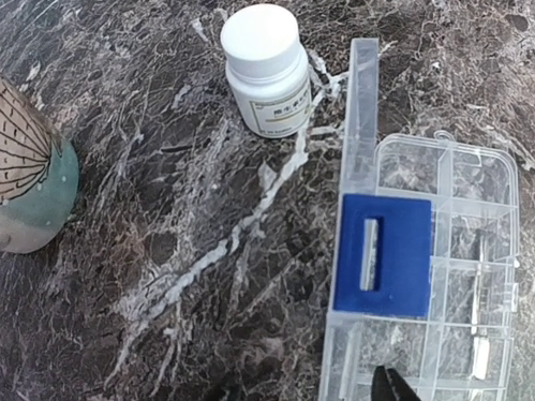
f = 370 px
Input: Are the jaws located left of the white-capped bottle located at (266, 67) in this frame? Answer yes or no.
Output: no
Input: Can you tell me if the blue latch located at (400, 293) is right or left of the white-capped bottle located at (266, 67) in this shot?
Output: right
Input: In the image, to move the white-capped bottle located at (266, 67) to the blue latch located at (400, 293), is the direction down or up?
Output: down
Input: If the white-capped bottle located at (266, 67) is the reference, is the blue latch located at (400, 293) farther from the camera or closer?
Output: closer
